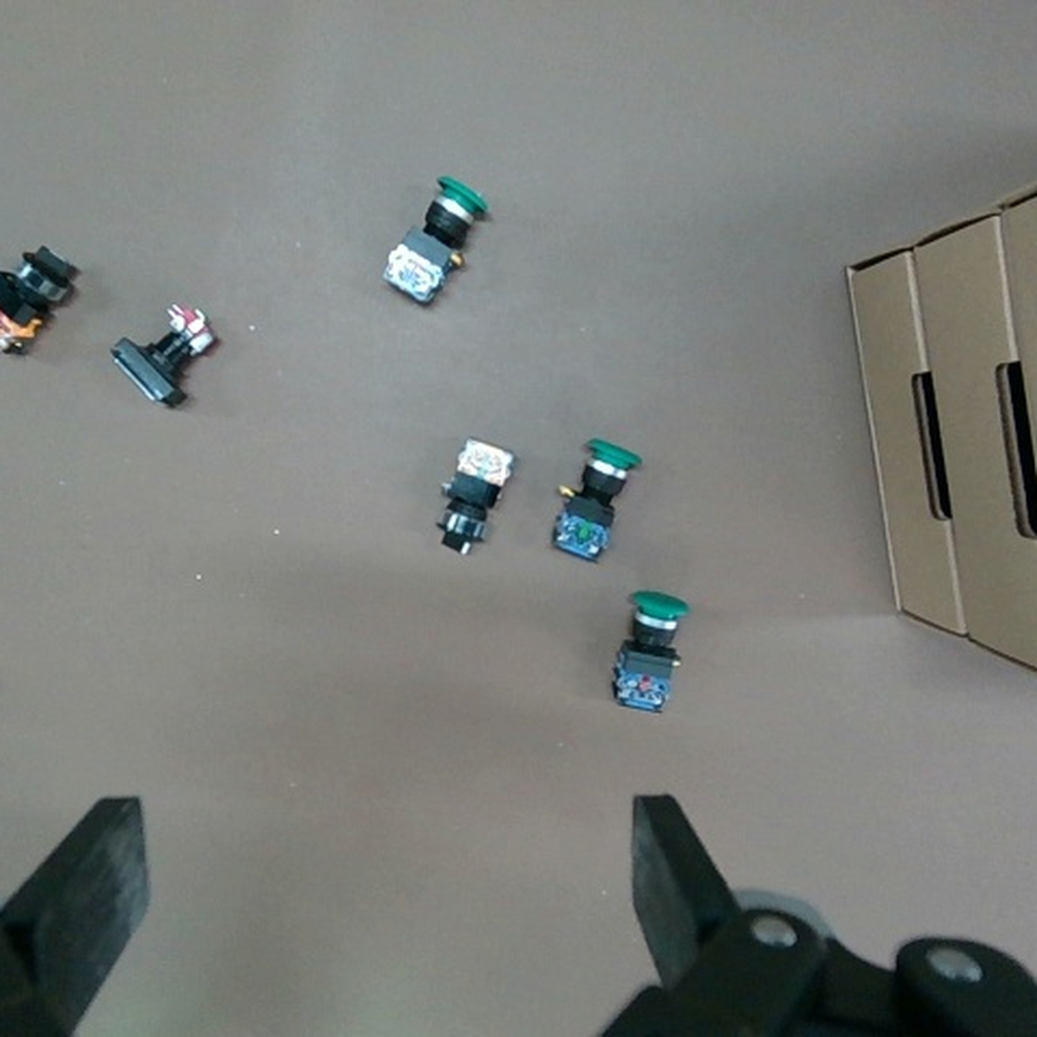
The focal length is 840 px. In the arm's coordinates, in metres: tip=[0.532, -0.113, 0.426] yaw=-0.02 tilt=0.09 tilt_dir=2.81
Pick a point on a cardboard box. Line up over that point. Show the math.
Cardboard box: pixel (960, 264)
Spot straight below the gripper: (476, 552)
Gap right in the image ≈ 0.257 m
Gap up in the image ≈ 0.165 m
Image right, in the arm's axes = (cos(yaw), sin(yaw)) = (cos(-0.02), sin(-0.02)) = (1.000, -0.020)
Image up, in the arm's axes = (-sin(yaw), cos(yaw)) = (0.020, 1.000)
Move = gap right · image right + gap up · image up = 0.257 · (1.000, -0.020) + 0.165 · (0.020, 1.000) = (0.260, 0.160) m
Goal = tip + move = (0.532, -0.113) + (0.260, 0.160) = (0.792, 0.047) m
Distance to move = √(0.260² + 0.160²) = 0.305 m
Lined up to begin with (within 0.02 m)? 0.305 ≥ 0.02, so no
